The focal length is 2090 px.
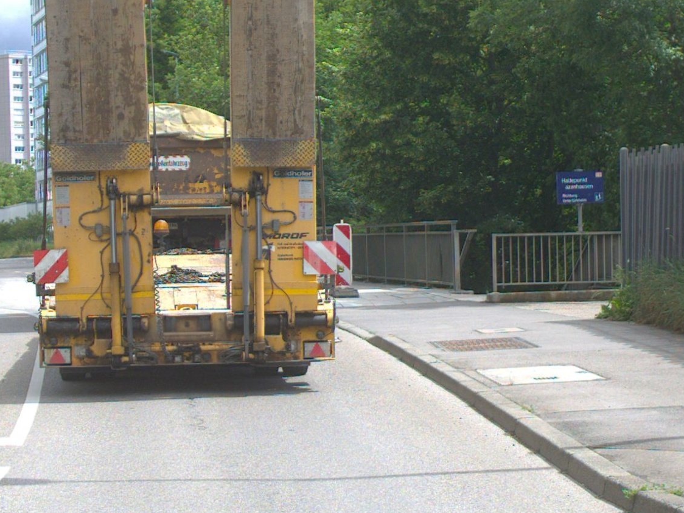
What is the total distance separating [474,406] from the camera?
1649 centimetres

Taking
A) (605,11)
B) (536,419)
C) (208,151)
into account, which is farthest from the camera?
(605,11)

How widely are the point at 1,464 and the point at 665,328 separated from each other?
11.4 meters

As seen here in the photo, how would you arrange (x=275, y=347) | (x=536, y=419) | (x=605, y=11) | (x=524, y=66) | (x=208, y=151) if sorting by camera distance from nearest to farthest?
1. (x=536, y=419)
2. (x=275, y=347)
3. (x=208, y=151)
4. (x=605, y=11)
5. (x=524, y=66)

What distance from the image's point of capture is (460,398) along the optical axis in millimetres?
17089

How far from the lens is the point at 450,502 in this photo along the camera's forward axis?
11341mm

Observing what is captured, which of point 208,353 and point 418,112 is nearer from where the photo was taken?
point 208,353

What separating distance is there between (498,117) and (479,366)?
837 inches

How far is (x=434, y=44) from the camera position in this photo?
41.6 m

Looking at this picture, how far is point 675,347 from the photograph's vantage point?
65.7 ft

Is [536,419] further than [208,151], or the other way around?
[208,151]

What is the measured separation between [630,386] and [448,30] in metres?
24.7

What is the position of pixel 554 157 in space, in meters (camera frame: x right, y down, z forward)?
(4.08, -1.88, 40.24)

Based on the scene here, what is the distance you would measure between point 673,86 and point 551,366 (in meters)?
15.8

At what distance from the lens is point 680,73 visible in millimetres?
33179

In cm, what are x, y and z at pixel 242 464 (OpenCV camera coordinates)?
(-62, 130, 1304)

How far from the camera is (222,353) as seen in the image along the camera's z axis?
17401mm

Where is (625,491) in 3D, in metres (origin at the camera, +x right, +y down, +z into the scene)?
(1.50, 1.23, 11.08)

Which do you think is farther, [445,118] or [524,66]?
[524,66]

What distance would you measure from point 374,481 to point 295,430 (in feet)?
9.55

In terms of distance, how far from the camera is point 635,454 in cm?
1232

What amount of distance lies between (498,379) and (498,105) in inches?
948

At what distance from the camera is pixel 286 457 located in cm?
1349
